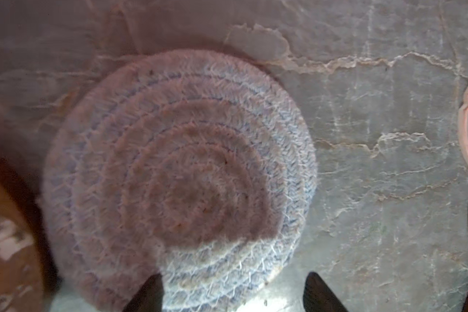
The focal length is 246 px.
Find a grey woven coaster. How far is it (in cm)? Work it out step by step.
Pixel: (178, 180)
Edge pixels: (48, 151), (305, 220)
Span in pixels = √((305 − 48)² + (220 − 151)²) = 266 px
Real span ≈ 10.6 cm
Depth = focal length × real span / span in pixels = 246 × 10.6 / 266 = 9.8 cm
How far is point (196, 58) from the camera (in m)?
0.096
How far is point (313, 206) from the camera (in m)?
0.122
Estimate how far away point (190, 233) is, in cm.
10.0
